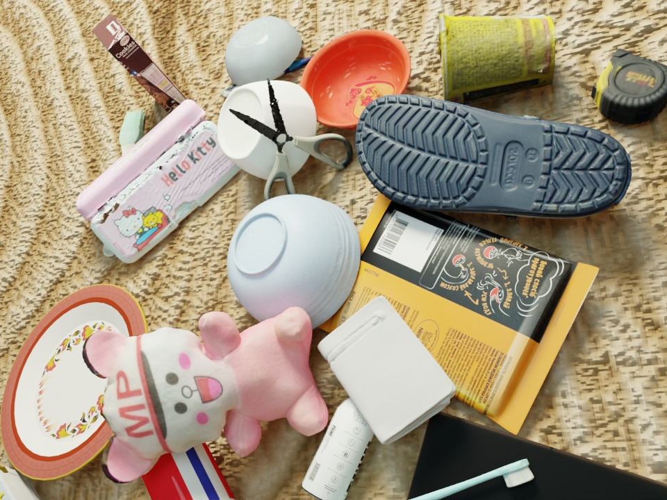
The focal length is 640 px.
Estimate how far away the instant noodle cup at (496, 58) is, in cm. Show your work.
Opposite edges: (441, 58), (554, 58)
True span parallel to the image plane ~ 11.7 cm
Apparent span = 554 - 441 = 113 px
Depth = focal length * true span / apparent span = 640 * 11.7 / 113 = 66.3 cm
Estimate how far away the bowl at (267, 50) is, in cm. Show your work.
Opposite edges: (225, 48), (301, 48)
True span parallel to the image plane ~ 9.6 cm
Apparent span = 301 - 225 = 76 px
Depth = focal length * true span / apparent span = 640 * 9.6 / 76 = 80.8 cm
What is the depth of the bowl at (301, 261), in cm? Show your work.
Opposite edges: (311, 195), (312, 327)
True span parallel to the image plane ~ 13.5 cm
Apparent span = sqrt((312 - 311)**2 + (327 - 195)**2) = 132 px
Depth = focal length * true span / apparent span = 640 * 13.5 / 132 = 65.5 cm
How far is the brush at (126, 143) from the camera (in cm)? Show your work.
Opposite edges: (139, 109), (103, 254)
True span parallel to the image plane ~ 19.9 cm
Apparent span = sqrt((139 - 103)**2 + (254 - 109)**2) = 149 px
Depth = focal length * true span / apparent span = 640 * 19.9 / 149 = 85.5 cm
